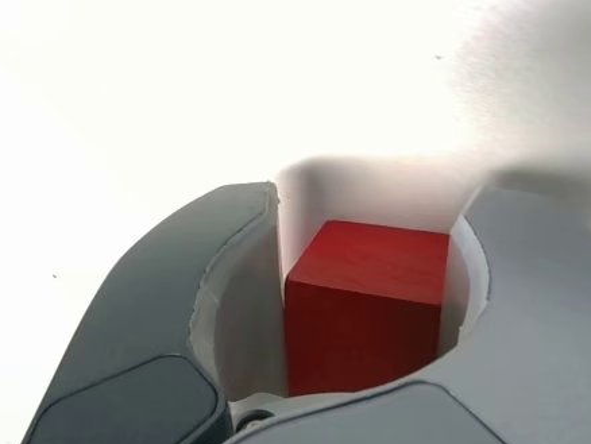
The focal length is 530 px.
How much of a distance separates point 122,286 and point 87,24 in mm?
112

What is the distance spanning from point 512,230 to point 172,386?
6.1 cm

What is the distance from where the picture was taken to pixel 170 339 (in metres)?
0.08

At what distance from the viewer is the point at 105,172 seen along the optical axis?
0.611ft

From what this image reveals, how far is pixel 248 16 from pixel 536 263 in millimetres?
106

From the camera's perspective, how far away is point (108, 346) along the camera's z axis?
7.7 centimetres

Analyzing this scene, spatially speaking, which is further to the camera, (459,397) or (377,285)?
(377,285)

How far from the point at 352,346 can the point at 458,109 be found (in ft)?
0.23

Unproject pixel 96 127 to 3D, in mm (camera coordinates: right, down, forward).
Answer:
(-69, -33, 180)

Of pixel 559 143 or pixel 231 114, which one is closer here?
pixel 559 143

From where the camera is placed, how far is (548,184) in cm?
14.4

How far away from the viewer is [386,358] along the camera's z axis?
126mm

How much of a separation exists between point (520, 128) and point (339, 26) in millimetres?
55

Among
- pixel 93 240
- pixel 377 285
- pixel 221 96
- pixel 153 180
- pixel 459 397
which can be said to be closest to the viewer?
pixel 459 397

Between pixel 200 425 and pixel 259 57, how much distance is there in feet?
0.37

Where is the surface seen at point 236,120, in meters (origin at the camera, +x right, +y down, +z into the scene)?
(-0.018, -0.031, 0.163)

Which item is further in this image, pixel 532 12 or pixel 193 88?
pixel 193 88

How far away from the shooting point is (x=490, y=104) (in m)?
0.14

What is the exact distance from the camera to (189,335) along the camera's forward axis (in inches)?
3.05

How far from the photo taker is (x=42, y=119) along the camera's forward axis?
18.5 cm

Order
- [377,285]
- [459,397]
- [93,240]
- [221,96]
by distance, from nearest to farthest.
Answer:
[459,397]
[377,285]
[221,96]
[93,240]

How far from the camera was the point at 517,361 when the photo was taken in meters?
0.07

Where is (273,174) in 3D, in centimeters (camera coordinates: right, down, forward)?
(-0.7, -1.5, 16.7)
